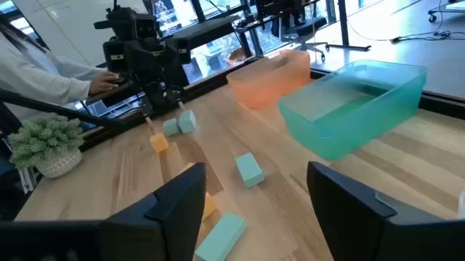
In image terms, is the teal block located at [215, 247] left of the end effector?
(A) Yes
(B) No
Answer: A
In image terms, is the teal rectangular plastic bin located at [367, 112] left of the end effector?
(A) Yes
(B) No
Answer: B
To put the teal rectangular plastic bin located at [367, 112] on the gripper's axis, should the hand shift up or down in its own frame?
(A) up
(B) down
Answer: B
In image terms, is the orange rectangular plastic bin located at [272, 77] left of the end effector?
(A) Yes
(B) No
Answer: B
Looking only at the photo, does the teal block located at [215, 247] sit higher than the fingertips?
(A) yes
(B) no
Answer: B
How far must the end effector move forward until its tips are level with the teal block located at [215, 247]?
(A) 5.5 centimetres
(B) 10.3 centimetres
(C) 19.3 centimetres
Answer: B
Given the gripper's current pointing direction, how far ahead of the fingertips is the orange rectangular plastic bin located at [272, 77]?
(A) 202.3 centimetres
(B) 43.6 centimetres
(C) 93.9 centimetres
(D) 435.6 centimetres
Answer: B
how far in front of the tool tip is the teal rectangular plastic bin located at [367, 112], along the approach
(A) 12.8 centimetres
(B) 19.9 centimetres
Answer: B
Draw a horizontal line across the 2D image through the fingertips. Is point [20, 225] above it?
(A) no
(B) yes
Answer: A
